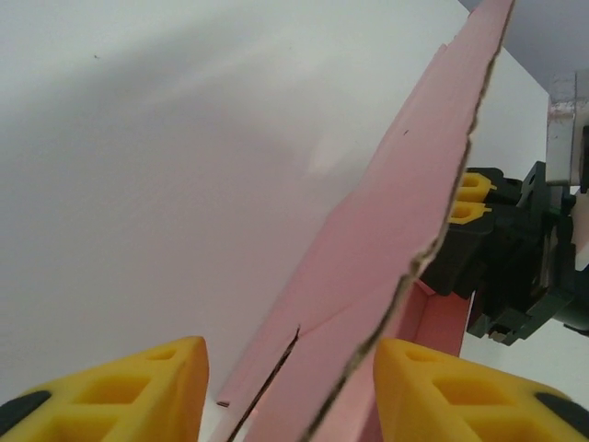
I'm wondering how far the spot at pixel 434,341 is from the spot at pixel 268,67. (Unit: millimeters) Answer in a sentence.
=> Measured point to point, the spot at pixel 268,67 and the spot at pixel 434,341 are 256 millimetres apart.
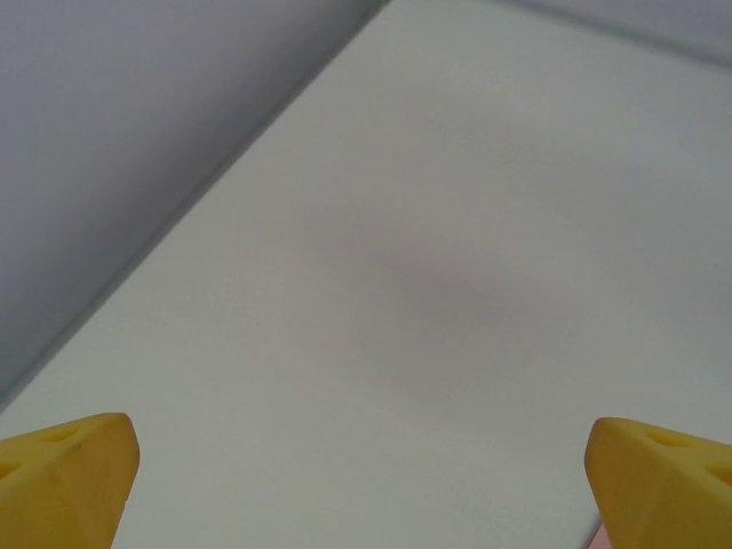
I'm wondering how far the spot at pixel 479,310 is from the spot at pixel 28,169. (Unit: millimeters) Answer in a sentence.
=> Measured point to point, the spot at pixel 28,169 and the spot at pixel 479,310 are 294 millimetres apart.
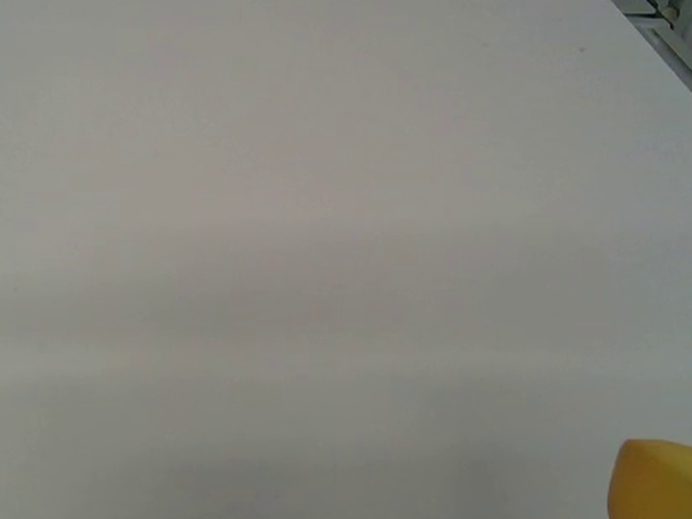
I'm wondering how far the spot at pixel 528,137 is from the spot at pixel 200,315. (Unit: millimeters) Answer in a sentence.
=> Measured point to point, the spot at pixel 200,315 and the spot at pixel 528,137 are 165 millimetres apart.
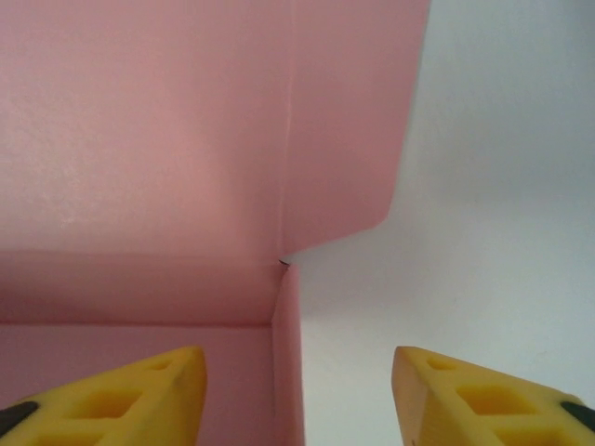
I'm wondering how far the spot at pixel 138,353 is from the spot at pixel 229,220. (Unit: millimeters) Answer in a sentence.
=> Measured point to point, the spot at pixel 229,220 and the spot at pixel 138,353 are 67 millimetres apart.
